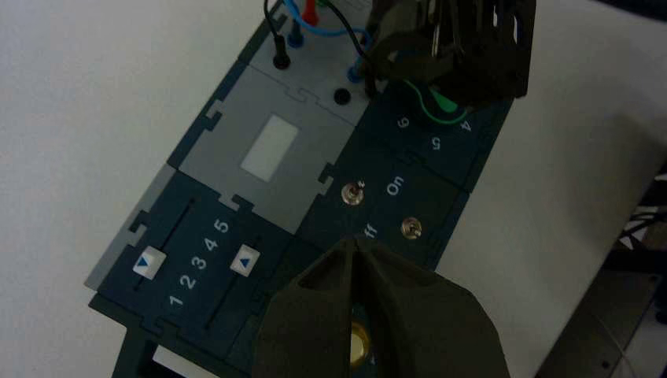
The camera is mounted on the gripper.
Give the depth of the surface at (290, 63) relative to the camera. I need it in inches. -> 10.7in.
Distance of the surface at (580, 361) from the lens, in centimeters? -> 46.2cm.
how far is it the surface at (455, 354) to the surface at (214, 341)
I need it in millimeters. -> 211mm.
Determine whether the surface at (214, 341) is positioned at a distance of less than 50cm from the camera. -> Yes.
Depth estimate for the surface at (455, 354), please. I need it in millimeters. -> 69mm.
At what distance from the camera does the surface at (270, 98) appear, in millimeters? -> 267mm.
